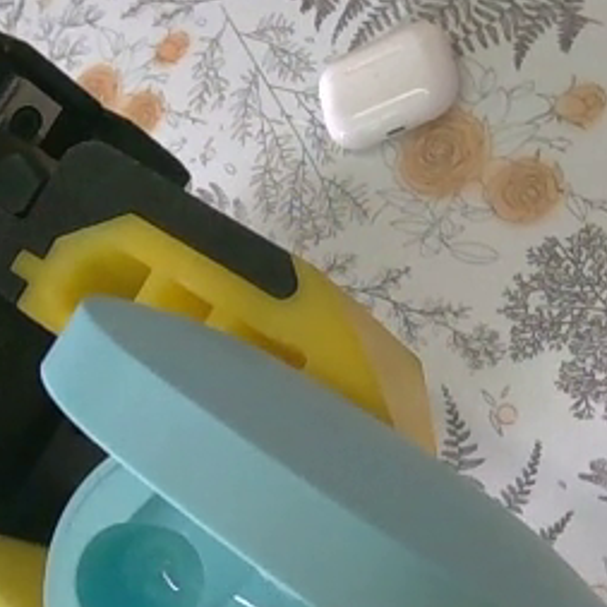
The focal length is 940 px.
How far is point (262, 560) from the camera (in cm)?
7.3
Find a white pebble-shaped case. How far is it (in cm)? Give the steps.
Pixel: (387, 82)
Opposite edges: (322, 115), (456, 56)
Size in the image = √((456 - 322)² + (115 - 56)²) = 146 px
Actual size ≈ 6.0 cm
Distance from the camera = focal length · actual size / size in the image = 940 · 6.0 / 146 = 38.6 cm
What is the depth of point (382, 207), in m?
0.41
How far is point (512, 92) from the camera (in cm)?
38.6
